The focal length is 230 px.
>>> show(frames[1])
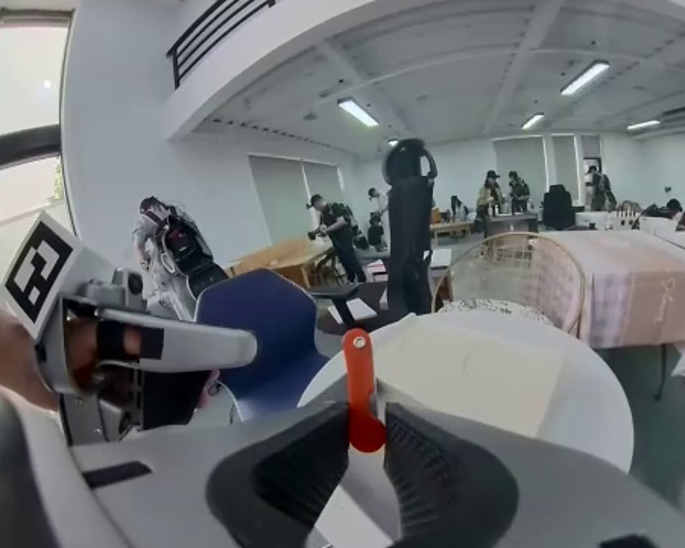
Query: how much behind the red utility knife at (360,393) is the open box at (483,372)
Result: 4.5 in.
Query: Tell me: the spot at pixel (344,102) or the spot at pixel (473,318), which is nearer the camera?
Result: The spot at pixel (473,318).
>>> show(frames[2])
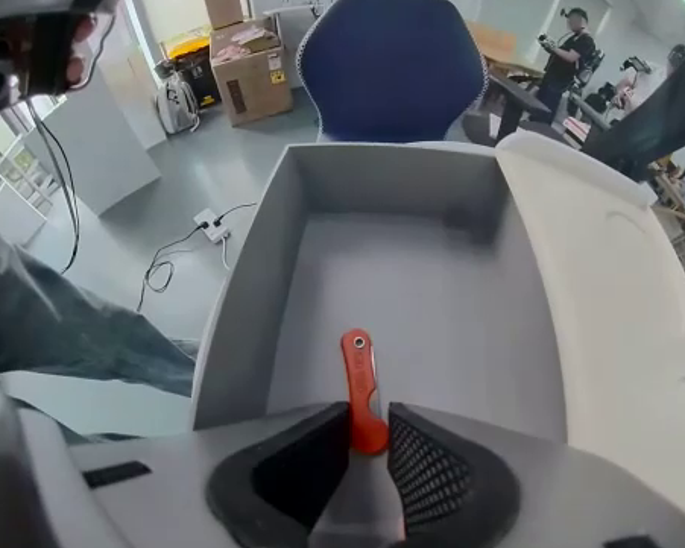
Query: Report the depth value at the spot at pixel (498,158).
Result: 3.8 in.
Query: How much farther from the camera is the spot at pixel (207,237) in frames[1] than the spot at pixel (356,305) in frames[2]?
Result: 102.1 in.
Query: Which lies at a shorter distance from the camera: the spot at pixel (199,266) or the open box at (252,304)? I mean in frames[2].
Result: The open box at (252,304).
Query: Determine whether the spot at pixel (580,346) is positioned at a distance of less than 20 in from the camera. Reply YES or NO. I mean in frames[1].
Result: YES.
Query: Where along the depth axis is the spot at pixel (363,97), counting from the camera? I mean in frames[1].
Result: 113.4 in.
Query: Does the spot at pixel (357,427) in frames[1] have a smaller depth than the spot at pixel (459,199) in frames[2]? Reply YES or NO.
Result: YES.
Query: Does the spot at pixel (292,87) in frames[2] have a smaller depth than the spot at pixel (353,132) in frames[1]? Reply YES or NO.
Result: YES.
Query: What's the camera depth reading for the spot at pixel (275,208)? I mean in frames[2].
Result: 4.6 in.
